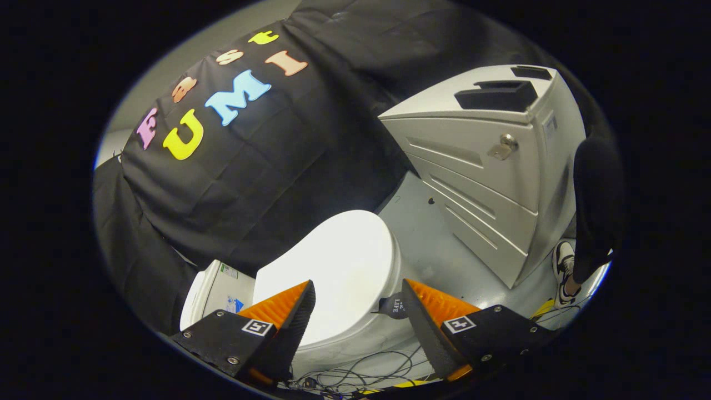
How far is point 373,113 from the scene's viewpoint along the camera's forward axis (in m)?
0.975

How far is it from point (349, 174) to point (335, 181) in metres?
0.096

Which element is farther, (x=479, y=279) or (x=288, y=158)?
(x=288, y=158)

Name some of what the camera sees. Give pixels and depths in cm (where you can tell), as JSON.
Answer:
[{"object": "tank", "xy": [214, 291]}, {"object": "grey drawer cabinet", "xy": [489, 166]}, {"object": "toilet", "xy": [355, 328]}, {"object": "grey floor", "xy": [427, 233], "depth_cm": 66.2}, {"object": "black cloth wall", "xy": [266, 166], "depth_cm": 86.7}]

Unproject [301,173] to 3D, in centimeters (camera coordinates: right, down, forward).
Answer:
(-32.7, -21.4, 94.8)

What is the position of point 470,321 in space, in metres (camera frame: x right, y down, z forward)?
(0.055, 0.065, 0.060)

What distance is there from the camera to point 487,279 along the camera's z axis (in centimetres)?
39.4

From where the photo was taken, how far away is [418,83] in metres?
0.626

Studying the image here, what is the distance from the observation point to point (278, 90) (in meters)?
0.739

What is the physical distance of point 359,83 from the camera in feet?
2.707

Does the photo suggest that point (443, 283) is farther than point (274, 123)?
No

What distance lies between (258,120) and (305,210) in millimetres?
664

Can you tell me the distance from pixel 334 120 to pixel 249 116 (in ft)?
1.625

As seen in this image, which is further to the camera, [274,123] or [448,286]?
[274,123]

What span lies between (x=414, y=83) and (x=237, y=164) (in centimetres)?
102.9

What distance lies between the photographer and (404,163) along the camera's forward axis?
121.9 centimetres

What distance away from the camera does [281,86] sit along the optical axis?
2.414ft

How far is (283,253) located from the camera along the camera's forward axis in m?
1.046
